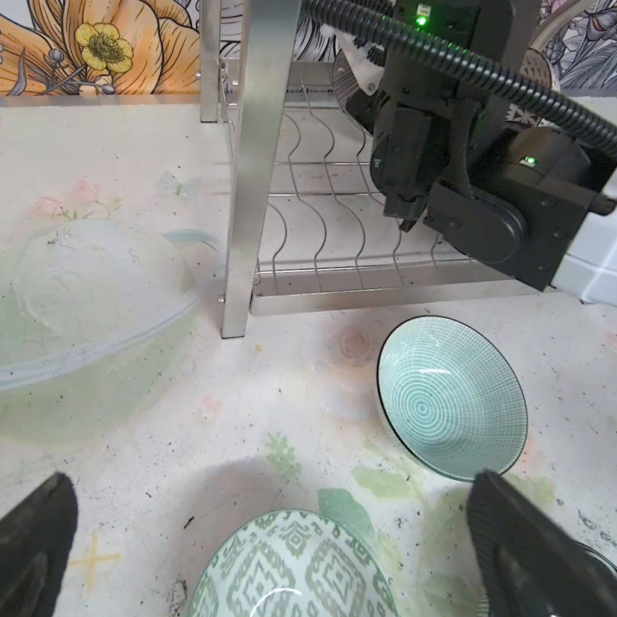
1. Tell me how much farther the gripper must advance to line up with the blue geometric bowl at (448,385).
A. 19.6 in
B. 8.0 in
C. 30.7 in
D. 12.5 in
B.
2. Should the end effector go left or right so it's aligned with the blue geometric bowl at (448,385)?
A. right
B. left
A.
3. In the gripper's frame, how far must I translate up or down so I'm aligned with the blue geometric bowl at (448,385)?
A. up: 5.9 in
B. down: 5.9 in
B.
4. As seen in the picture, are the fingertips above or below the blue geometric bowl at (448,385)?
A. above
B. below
B.
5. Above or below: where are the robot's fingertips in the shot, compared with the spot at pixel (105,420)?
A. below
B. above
A.
